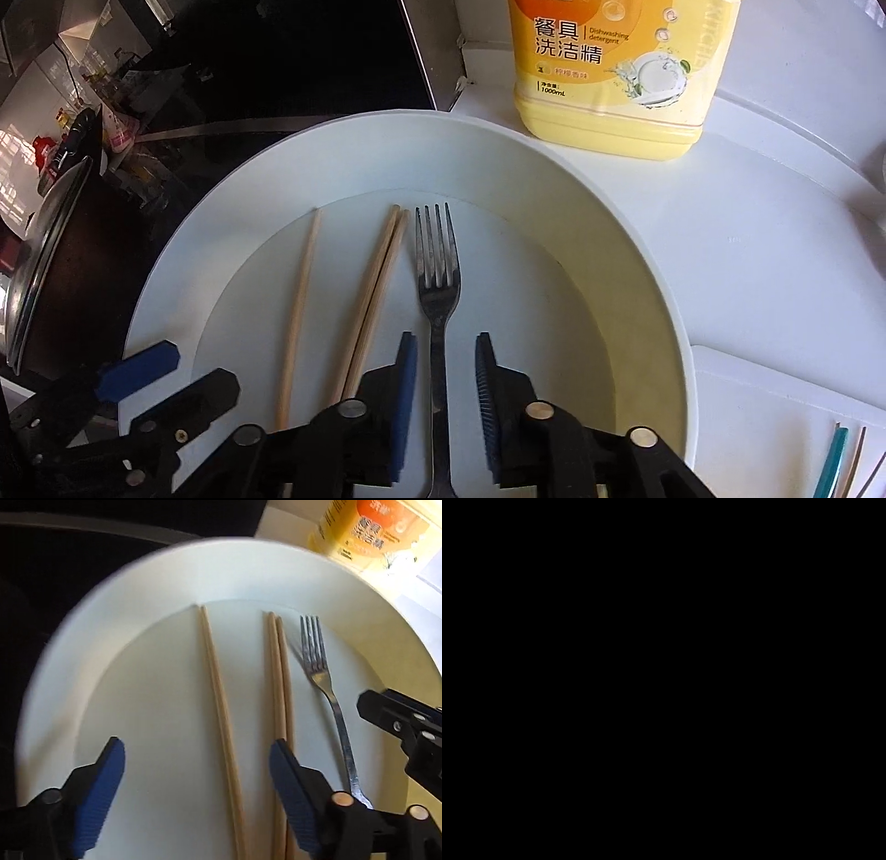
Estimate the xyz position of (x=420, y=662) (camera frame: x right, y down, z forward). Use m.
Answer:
(0.169, -0.012, 0.192)

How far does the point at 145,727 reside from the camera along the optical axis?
0.17 m

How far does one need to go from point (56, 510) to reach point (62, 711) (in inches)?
10.73

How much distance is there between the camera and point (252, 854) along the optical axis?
0.15 metres

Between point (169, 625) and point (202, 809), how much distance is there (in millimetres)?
128

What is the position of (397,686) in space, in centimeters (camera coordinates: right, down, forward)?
(16.1, 0.7, 21.8)

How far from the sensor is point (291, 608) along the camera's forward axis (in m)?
0.23

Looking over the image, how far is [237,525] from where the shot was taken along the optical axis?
0.839ft

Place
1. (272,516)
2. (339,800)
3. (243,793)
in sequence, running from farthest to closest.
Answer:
(272,516) > (243,793) > (339,800)

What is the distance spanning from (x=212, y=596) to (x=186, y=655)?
0.181 ft

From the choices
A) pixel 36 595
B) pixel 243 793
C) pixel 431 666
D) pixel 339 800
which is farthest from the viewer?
pixel 36 595

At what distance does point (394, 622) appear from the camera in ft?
0.65

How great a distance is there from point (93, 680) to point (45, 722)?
2.14 inches

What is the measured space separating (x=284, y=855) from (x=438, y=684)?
0.580ft

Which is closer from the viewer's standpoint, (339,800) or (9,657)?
(339,800)

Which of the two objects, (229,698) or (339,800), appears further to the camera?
(229,698)

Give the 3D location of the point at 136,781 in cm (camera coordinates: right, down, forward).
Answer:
(-4.8, 5.9, 15.1)

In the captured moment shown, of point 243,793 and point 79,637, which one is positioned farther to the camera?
point 243,793

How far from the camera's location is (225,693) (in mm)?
188

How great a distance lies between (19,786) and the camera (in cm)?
8.4

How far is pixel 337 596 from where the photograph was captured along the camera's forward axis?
0.21 m

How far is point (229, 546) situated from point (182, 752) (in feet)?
0.45

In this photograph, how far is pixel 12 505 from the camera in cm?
23.1
